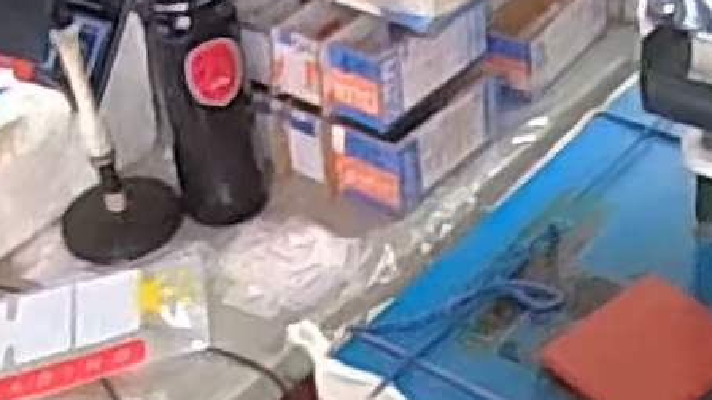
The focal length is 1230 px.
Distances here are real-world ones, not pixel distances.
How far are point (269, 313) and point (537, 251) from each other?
34.1 cm

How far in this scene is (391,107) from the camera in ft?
3.593

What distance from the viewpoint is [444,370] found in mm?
704

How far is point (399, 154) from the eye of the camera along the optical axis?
110.6 centimetres

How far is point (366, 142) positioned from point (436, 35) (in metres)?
0.117

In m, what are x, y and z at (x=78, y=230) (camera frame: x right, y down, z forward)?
(-0.261, 0.028, 1.179)

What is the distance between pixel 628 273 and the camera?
2.494 ft

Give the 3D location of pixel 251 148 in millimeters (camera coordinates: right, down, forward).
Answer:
(-99, -50, 1175)

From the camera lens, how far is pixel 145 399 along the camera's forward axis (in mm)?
1001

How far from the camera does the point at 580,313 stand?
0.734 meters

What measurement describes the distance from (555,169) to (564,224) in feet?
0.207

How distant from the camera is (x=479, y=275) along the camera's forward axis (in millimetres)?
757

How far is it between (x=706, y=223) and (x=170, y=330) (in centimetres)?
48.0

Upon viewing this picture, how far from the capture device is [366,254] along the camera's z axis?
1111 mm

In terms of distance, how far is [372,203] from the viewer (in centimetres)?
117.5

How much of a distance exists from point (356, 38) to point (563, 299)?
47.0 cm

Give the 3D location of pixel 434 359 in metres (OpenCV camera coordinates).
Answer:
(0.045, 0.091, 0.711)

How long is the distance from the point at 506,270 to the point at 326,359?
12.5cm
